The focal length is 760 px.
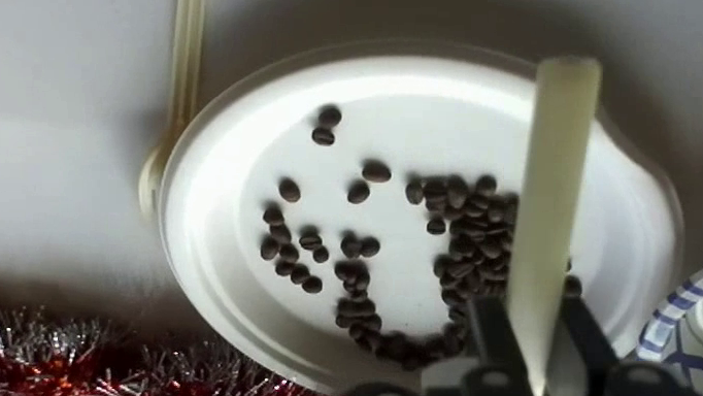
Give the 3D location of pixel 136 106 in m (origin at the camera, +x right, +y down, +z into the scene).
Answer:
(-0.085, -0.036, 0.310)

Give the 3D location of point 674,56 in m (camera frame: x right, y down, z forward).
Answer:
(0.111, -0.049, 0.259)

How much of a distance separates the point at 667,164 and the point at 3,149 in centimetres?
27.5

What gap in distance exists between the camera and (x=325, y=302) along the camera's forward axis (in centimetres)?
36.9

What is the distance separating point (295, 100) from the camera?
278mm

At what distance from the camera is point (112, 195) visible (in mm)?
344

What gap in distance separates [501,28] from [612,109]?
0.053 metres

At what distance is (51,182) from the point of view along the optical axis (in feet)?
1.133

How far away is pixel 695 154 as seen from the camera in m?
0.283

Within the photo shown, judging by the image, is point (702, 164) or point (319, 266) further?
point (319, 266)

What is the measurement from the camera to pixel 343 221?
0.330 metres

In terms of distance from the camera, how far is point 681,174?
0.952 feet

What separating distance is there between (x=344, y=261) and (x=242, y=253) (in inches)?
1.88

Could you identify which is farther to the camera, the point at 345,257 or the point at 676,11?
the point at 345,257

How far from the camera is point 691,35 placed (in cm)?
25.4

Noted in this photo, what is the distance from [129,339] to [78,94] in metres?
0.153

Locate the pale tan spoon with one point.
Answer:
[556, 160]

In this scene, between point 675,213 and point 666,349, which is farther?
point 666,349
